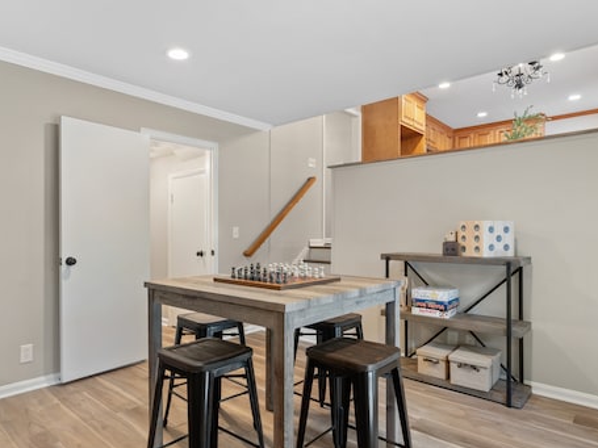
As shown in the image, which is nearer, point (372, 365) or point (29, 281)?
point (372, 365)

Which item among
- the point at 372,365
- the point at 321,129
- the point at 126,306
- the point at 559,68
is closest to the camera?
the point at 372,365

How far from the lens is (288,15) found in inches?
91.8

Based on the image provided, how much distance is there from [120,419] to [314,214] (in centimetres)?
377

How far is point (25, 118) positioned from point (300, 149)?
3.31 metres

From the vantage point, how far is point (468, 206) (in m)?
3.25

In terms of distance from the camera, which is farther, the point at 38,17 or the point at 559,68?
the point at 559,68

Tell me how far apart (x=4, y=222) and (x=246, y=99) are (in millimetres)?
2287

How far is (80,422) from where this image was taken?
7.48ft

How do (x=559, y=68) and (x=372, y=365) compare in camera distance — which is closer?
(x=372, y=365)

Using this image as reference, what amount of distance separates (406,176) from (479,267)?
970 mm

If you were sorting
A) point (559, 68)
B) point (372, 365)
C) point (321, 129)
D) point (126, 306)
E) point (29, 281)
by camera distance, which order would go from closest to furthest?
1. point (372, 365)
2. point (29, 281)
3. point (126, 306)
4. point (559, 68)
5. point (321, 129)

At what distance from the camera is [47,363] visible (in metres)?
2.82

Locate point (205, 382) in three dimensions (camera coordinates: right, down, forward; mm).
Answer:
(-353, 596, 1438)

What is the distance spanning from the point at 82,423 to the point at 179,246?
2785 mm

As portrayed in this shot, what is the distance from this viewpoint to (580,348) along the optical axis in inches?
110

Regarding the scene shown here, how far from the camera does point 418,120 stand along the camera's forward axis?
5644 mm

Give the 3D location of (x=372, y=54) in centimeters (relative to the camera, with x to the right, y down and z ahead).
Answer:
(52, -122, 289)

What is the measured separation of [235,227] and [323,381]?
254cm

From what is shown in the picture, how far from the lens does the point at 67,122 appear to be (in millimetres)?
2843

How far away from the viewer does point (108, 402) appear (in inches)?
101

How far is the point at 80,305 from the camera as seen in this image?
2.93 m

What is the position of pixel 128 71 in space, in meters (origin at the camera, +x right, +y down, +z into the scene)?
(-1.37, -1.21, 3.04)
